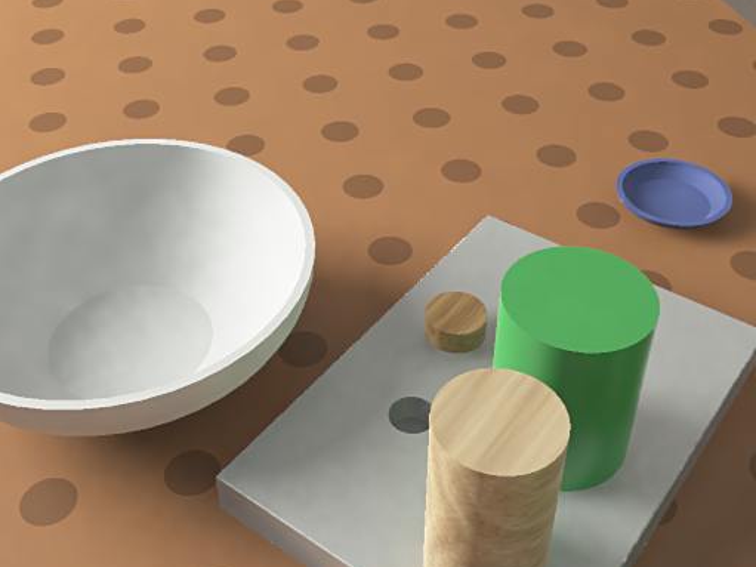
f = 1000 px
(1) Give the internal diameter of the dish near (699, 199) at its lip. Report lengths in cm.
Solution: 4.7 cm
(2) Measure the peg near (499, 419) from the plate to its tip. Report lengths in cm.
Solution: 6.7 cm
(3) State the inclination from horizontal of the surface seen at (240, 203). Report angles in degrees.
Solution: 60 deg
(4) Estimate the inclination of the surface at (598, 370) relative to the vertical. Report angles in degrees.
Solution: 0 deg
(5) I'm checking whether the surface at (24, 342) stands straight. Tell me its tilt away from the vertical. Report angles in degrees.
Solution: 60 deg
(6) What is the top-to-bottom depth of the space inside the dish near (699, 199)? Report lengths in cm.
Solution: 0.6 cm
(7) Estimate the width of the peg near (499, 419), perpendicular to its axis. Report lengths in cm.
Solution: 3.7 cm
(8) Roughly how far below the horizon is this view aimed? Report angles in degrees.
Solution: 42 deg
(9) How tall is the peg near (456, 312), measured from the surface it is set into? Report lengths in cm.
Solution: 1.0 cm
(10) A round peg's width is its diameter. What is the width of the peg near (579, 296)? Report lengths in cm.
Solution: 4.7 cm
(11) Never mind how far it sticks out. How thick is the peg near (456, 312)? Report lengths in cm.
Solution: 2.3 cm
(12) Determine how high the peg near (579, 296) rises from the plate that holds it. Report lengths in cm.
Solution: 6.4 cm
